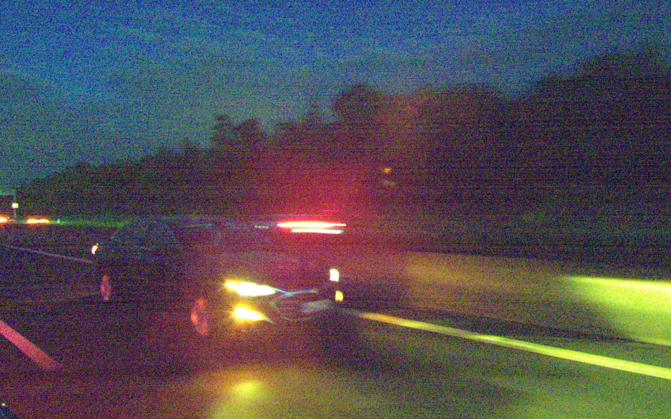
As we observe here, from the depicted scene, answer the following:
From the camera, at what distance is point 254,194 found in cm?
4334

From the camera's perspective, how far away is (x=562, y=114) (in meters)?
31.2

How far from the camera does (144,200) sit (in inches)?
2424

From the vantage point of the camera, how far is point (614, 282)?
513 centimetres

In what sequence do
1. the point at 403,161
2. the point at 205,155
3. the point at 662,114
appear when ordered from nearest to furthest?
1. the point at 662,114
2. the point at 403,161
3. the point at 205,155

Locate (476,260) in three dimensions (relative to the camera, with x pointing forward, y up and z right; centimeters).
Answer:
(621, -75, 213)

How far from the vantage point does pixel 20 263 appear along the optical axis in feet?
42.6

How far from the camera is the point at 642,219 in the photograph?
73.7 ft

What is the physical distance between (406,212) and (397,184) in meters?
2.47

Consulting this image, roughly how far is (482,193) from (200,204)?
37.5 m

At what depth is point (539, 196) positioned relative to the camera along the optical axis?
2648 cm

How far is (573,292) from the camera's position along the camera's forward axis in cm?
539

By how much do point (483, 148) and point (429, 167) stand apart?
16.8 ft

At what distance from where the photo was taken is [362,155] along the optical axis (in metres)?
33.5

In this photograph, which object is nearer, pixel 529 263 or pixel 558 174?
pixel 529 263

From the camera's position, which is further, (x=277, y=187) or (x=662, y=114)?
(x=277, y=187)

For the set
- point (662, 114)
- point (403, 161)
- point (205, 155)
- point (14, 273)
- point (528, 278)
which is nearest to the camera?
point (528, 278)

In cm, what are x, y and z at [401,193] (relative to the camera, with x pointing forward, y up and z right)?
(3309, 125, 537)

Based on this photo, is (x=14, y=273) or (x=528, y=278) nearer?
(x=528, y=278)

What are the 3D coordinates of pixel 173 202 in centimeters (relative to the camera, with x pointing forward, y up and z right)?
(5501, 99, -2245)

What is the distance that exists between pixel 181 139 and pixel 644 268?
238ft

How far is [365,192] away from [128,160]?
178 ft

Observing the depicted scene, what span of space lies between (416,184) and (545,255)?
1047 inches
